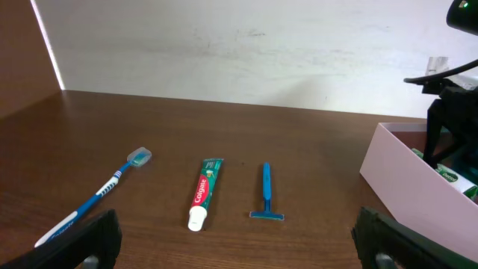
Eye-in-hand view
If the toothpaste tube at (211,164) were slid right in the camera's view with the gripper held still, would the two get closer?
yes
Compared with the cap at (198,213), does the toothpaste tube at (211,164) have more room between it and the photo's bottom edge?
yes
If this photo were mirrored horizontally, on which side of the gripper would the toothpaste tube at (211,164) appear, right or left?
right
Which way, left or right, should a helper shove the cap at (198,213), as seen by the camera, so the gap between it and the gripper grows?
left
